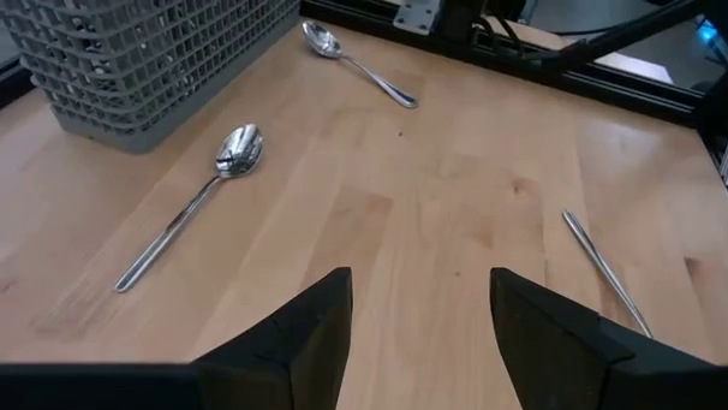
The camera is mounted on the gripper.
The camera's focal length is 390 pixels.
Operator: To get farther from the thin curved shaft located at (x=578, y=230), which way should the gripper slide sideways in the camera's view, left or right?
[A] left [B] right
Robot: [A] left
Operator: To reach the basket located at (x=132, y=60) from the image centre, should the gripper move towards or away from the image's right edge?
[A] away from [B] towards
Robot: [A] away from
